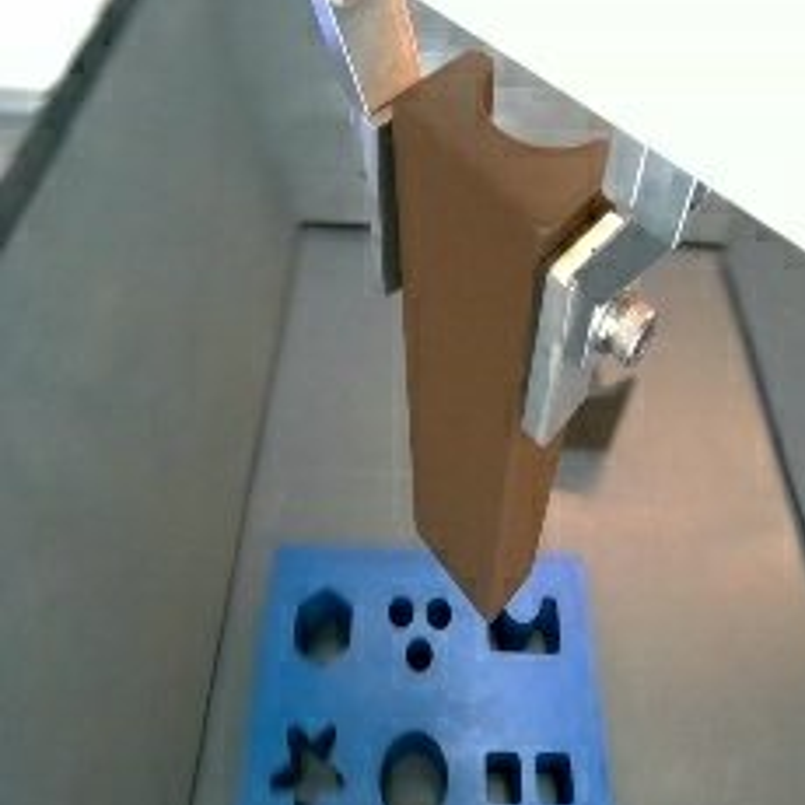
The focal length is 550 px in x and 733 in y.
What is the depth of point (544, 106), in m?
0.618
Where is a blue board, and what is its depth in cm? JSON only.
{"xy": [372, 659], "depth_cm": 37.0}
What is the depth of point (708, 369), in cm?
56.4
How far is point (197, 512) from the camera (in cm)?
42.8
